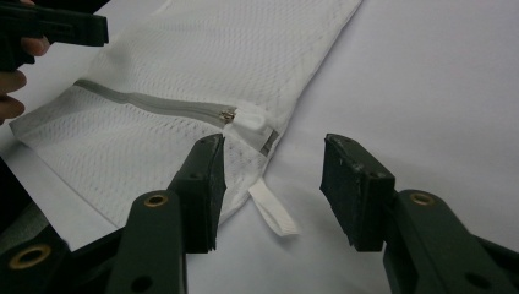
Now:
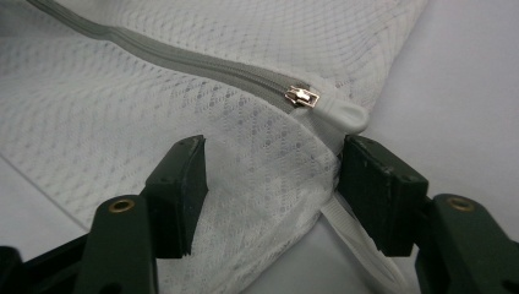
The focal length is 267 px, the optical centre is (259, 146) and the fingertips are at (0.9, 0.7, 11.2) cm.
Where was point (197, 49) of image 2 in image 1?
[177, 98]
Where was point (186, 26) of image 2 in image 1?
[172, 83]
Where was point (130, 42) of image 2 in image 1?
[139, 101]
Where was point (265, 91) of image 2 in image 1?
[209, 117]
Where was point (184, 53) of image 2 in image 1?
[169, 102]
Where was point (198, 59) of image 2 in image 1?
[176, 104]
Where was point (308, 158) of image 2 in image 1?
[237, 156]
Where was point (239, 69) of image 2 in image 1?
[195, 106]
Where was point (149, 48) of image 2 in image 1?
[150, 103]
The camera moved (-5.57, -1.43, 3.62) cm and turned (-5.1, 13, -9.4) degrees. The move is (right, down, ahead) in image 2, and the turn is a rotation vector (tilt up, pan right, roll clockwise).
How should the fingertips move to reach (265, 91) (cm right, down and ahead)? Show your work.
In image 1: (209, 117)
Lens distortion: small
Without the rotation = (209, 117) rotated by (5.1, -13, 9.4) degrees = (149, 76)
Shift in x = 149 - 265 = -116 px
Pixels from centre = 149 - 259 = -110 px
Depth = (focal length * move right - pixels from centre * move ahead) / shift = (267 * (-5.57) - (-110) * 3.62) / (-116) = (-1487.19 - (-398.2)) / (-116) = -1088.99 / (-116) = 9.4 cm
Right of the camera = (x - centre x) * depth / focal length = (265 - 259) * 9.4 / 267 = 0.2 cm
Down from the camera = (y - centre y) * depth / focal length = (91 - 146) * 9.4 / 267 = -1.9 cm
From the fingertips = (right, down, depth) - fingertips = (0.2, -1.9, 9.4) - (0.9, 0.7, 11.2) = (-0.7, -2.6, -1.8) cm
Between the fingers? no
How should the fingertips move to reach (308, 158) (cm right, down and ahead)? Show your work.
In image 1: (237, 156)
Lens distortion: small
Without the rotation = (237, 156) rotated by (5.1, -13, 9.4) degrees = (174, 123)
Shift in x = 174 - 308 = -134 px
Pixels from centre = 174 - 259 = -85 px
Depth = (focal length * move right - pixels from centre * move ahead) / shift = (267 * (-5.57) - (-85) * 3.62) / (-134) = (-1487.19 - (-307.7)) / (-134) = -1179.49 / (-134) = 8.8 cm
Right of the camera = (x - centre x) * depth / focal length = (308 - 259) * 8.8 / 267 = 1.6 cm
Down from the camera = (y - centre y) * depth / focal length = (158 - 146) * 8.8 / 267 = 0.4 cm
From the fingertips = (right, down, depth) - fingertips = (1.6, 0.4, 8.8) - (0.9, 0.7, 11.2) = (0.7, -0.3, -2.4) cm
Between the fingers? yes
